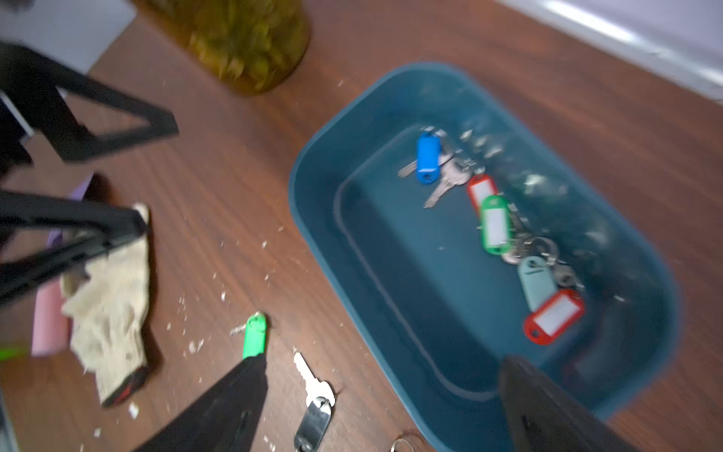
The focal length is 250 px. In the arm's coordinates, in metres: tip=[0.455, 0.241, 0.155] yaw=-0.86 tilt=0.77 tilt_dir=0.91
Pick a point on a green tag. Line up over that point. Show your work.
Green tag: pixel (495, 225)
Spot straight below the gripper: (399, 335)
Gap right in the image ≈ 0.082 m
Gap up in the image ≈ 0.083 m
Image right, in the arm's axes = (cos(yaw), sin(yaw)) = (cos(-0.86), sin(-0.86)) = (0.652, -0.758)
Image up, in the arm's axes = (-sin(yaw), cos(yaw)) = (0.758, 0.652)
Move = gap right * image right + gap up * image up = 0.082 * (0.652, -0.758) + 0.083 * (0.758, 0.652) = (0.116, -0.008) m
New position = tip + move = (0.455, 0.241) + (0.116, -0.008) = (0.571, 0.233) m
Distance to move = sqrt(0.116^2 + (-0.008)^2) = 0.116 m
Lined up already (within 0.02 m)? 0.116 >= 0.02, so no
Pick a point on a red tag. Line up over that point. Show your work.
Red tag: pixel (548, 322)
Spot straight below the gripper: (399, 335)
Gap right in the image ≈ 0.112 m
Gap up in the image ≈ 0.012 m
Image right, in the arm's axes = (cos(yaw), sin(yaw)) = (cos(-0.86), sin(-0.86)) = (0.652, -0.758)
Image up, in the arm's axes = (-sin(yaw), cos(yaw)) = (0.758, 0.652)
Move = gap right * image right + gap up * image up = 0.112 * (0.652, -0.758) + 0.012 * (0.758, 0.652) = (0.082, -0.077) m
New position = tip + move = (0.455, 0.241) + (0.082, -0.077) = (0.537, 0.164) m
Distance to move = sqrt(0.082^2 + (-0.077)^2) = 0.112 m
Lined up already (within 0.02 m)? 0.112 >= 0.02, so no
